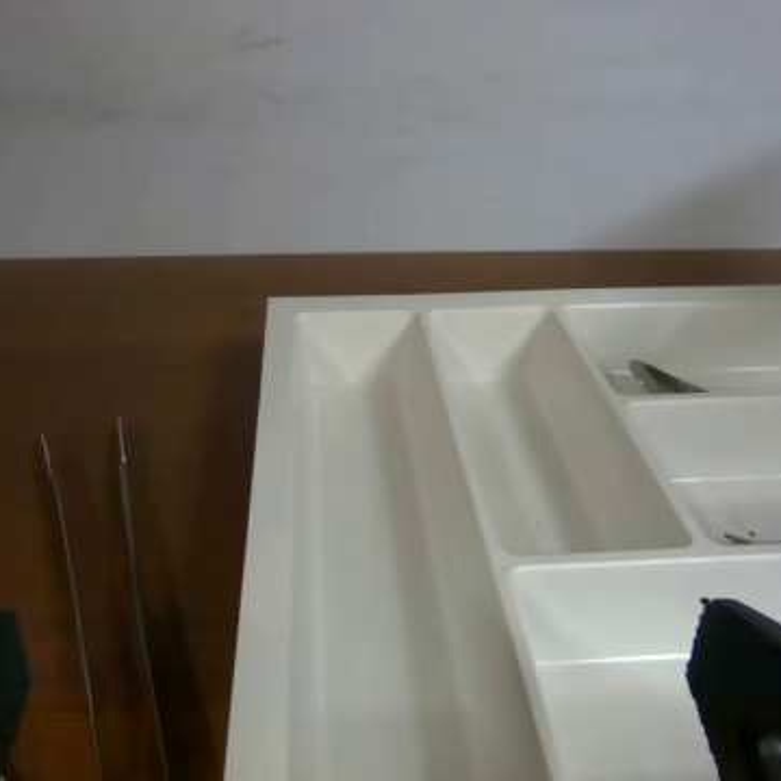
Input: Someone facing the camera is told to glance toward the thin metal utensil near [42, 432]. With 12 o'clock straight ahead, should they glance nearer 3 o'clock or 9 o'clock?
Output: 3 o'clock
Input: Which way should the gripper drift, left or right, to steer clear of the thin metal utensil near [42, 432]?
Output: Right
